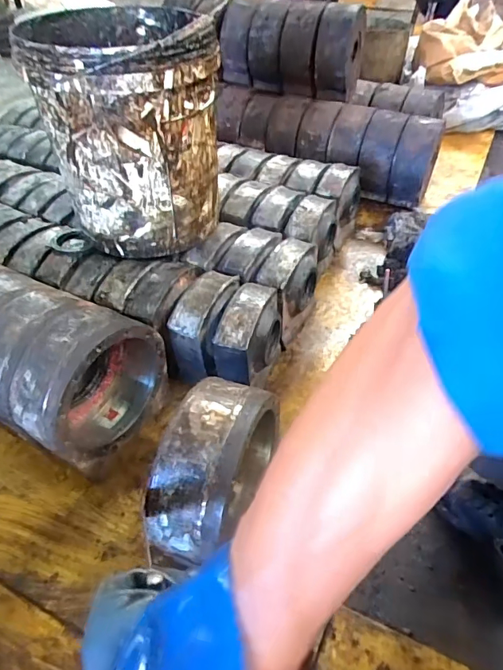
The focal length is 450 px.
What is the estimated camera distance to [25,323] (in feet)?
2.14

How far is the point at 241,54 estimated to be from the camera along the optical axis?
1.26m

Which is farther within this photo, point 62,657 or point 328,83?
point 328,83

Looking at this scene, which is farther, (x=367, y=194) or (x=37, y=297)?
(x=367, y=194)

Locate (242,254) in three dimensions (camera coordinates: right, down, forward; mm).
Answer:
(-17, -151, 846)

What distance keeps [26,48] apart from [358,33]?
962 mm

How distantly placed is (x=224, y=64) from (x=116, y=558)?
1285 millimetres

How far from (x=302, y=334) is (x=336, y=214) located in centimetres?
28.2

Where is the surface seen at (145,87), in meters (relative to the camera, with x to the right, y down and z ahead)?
(-0.143, -0.334, 0.611)

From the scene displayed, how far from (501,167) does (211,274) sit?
112.5cm

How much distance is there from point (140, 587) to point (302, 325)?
2.421 feet

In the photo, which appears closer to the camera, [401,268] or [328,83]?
[401,268]

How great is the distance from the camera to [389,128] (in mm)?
1182

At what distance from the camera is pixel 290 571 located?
0.22 metres

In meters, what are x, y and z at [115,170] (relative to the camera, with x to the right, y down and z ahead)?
(-0.208, -0.253, 0.700)

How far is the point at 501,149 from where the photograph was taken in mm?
1526

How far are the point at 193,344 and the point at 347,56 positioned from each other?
942mm

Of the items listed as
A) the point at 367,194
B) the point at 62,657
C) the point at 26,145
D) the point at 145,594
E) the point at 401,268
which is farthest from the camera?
the point at 367,194

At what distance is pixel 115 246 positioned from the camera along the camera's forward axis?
0.81 meters

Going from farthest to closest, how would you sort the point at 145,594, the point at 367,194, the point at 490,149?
the point at 490,149, the point at 367,194, the point at 145,594

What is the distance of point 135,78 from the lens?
1.959 ft

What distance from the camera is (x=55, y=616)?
0.61 m

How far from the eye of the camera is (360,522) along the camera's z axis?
0.21m
